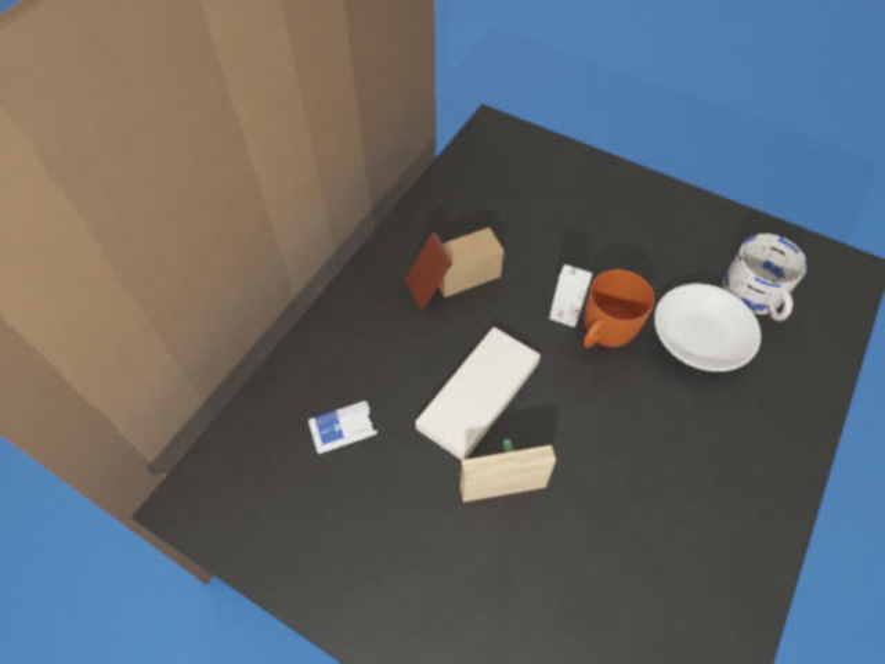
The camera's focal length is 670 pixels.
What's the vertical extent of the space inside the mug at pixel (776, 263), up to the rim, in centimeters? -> 7.8 cm.
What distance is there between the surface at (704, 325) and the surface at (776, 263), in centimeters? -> 16.5 cm.
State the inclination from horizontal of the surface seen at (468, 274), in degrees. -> 90 deg.
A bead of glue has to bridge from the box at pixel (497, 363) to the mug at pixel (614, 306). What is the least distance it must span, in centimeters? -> 6.7 cm.
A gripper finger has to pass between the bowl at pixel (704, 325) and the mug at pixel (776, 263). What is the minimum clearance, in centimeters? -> 1.3 cm.
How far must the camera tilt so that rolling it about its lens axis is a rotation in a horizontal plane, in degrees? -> 32 deg.
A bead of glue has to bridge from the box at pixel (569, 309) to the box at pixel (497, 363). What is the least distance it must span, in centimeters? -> 8.0 cm.
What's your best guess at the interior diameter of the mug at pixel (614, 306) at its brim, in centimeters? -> 8.9 cm.
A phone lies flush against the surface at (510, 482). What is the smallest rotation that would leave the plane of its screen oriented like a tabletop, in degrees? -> 90 deg.
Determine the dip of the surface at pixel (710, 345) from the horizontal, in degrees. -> 0 deg.
